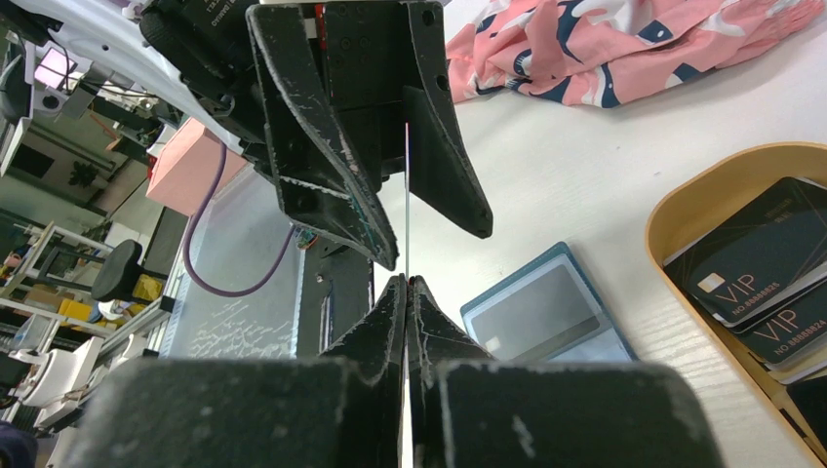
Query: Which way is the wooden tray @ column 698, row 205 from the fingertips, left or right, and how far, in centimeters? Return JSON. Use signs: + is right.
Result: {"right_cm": 17.6}
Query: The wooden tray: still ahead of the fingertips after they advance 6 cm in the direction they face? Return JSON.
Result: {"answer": true}
